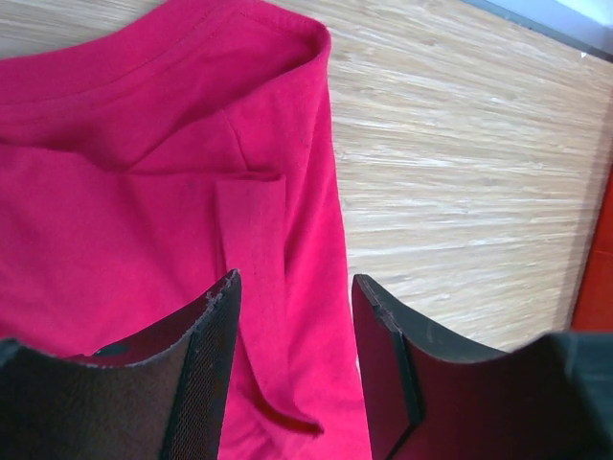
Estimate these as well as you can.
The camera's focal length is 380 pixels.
whats the distance to the cloth at (x=167, y=157) from the gripper fingers
Roughly is fine. 86 millimetres
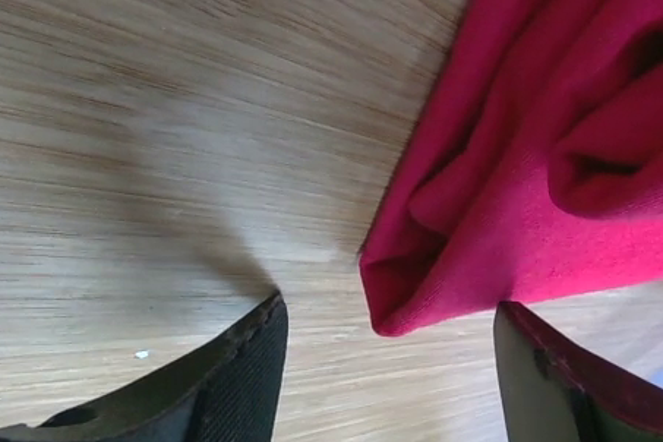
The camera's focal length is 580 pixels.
whats the distance to the cloth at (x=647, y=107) from the gripper fingers
Roughly is fine. 82 millimetres
